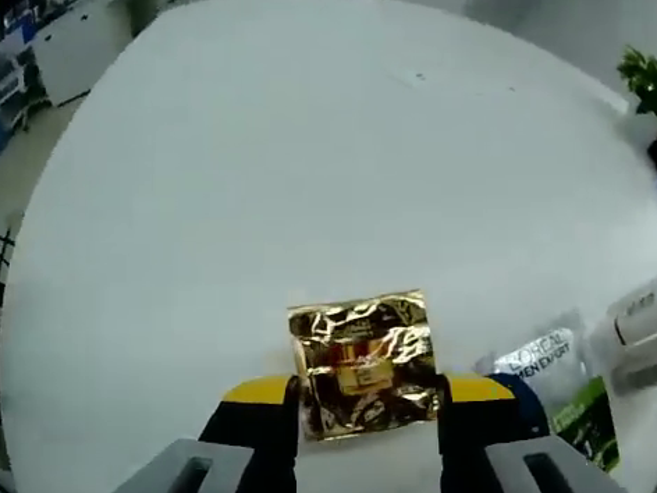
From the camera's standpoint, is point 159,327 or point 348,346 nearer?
point 348,346

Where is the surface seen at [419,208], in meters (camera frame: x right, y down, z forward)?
(0.068, -0.029, 0.213)

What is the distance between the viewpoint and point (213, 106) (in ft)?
0.854

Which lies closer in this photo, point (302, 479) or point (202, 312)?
point (302, 479)

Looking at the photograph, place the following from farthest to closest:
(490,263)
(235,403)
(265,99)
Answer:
(265,99) > (490,263) > (235,403)

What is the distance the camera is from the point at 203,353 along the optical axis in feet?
0.487

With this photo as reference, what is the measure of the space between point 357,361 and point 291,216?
0.361 ft

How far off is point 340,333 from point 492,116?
340 mm

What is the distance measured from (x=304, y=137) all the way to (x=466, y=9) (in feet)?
11.100

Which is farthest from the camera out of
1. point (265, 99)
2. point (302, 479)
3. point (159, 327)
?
point (265, 99)

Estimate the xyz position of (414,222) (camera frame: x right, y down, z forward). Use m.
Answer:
(0.062, -0.018, 0.206)

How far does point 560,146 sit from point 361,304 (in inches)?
15.69

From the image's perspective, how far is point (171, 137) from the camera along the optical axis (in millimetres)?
234

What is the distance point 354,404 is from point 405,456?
0.179 ft

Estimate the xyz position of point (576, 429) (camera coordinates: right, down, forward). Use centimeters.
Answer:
(17.5, 13.4, 12.3)

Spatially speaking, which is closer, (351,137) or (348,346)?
(348,346)

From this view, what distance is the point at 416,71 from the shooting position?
343 mm

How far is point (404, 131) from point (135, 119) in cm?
28.6

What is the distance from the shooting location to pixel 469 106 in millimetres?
312

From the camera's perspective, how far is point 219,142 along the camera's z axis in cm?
23.2

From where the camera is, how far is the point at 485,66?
1.365 feet

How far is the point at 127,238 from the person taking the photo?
0.586 ft

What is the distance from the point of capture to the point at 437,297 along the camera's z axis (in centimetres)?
17.7
